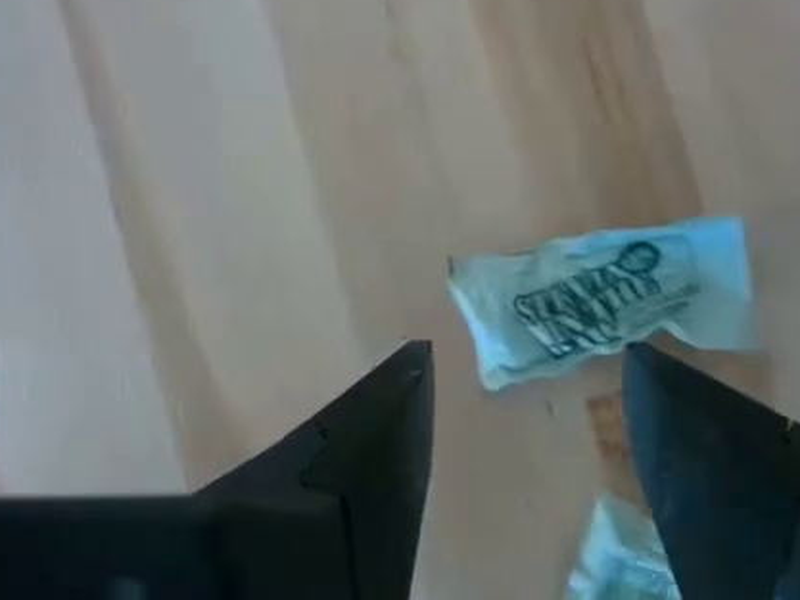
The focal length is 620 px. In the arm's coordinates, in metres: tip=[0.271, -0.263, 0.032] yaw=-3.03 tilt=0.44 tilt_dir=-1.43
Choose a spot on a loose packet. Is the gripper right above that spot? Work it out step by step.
Loose packet: at (609, 300)
Going straight down, the gripper lands at: (525, 362)
Offset right in the image ≈ 0.016 m
Offset up in the image ≈ 0.012 m
Image right, in the arm's axes = (cos(yaw), sin(yaw)) = (cos(-3.03), sin(-3.03)) = (-0.994, -0.111)
Image up, in the arm's axes = (-sin(yaw), cos(yaw)) = (0.111, -0.994)
Move = offset right × image right + offset up × image up = 0.016 × (-0.994, -0.111) + 0.012 × (0.111, -0.994) = (-0.015, -0.014) m
New position = tip + move = (0.271, -0.263) + (-0.015, -0.014) = (0.256, -0.277) m
Length of the move = √((-0.015)² + (-0.014)²) = 0.021 m
Lined up (within 0.02 m)? 0.021 ≥ 0.02, so no
